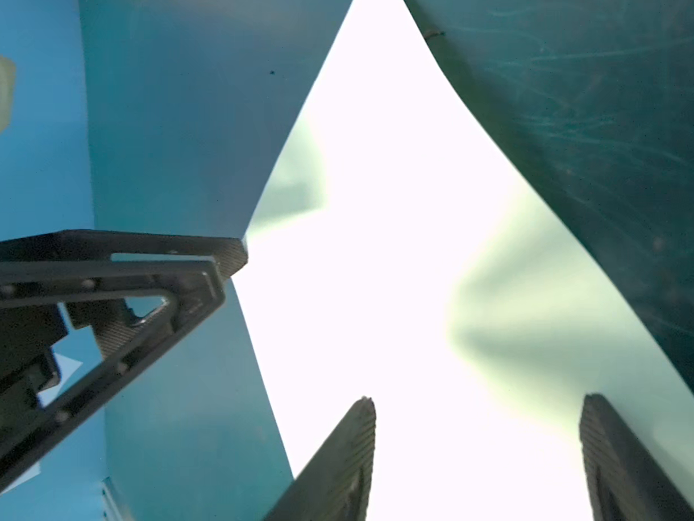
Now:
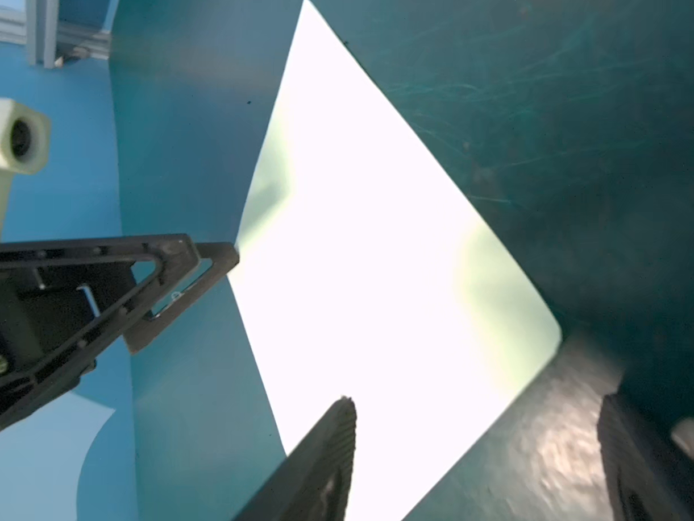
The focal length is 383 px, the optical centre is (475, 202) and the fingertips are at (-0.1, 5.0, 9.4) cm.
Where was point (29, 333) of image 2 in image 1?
out of view
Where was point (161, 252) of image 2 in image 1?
[176, 285]
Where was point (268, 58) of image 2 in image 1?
[309, 16]
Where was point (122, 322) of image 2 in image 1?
[121, 381]
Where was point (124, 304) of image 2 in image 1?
[123, 358]
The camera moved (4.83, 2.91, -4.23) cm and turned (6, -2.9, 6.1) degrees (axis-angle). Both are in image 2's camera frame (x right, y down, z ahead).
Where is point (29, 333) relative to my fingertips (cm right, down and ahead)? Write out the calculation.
Match in image 1: out of view, so can't triangulate
Estimated depth ≈ 13.8 cm
Right of the camera ≈ -16.1 cm
Down from the camera ≈ 4.5 cm
From the fingertips = (right, down, depth) - fingertips = (-16.1, 4.5, 13.8) - (-0.1, 5.0, 9.4) = (-16.0, -0.5, 4.4) cm
Between the fingers? no
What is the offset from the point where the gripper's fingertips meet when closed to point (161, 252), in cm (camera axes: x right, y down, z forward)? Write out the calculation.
Match in image 1: (176, 285)
Lens distortion: small
Without the rotation = (176, 285) rotated by (-6, 2.9, -6.1) degrees = (209, 355)
Disparity in y = 355 - 252 = 103 px
Pixels from centre = 355 - 202 = 153 px
Depth = (focal length · move down - pixels from centre · move ahead) / disparity = (383 · 2.91 - 153 · (-4.23)) / 103 = (1114.53 - (-647.19)) / 103 = 1761.72 / 103 = 17.1 cm
Right of the camera ≈ -14.1 cm
Down from the camera ≈ 2.1 cm
From the fingertips = (right, down, depth) - fingertips = (-14.1, 2.1, 17.1) - (-0.1, 5.0, 9.4) = (-14.0, -2.9, 7.7) cm
Between the fingers? no
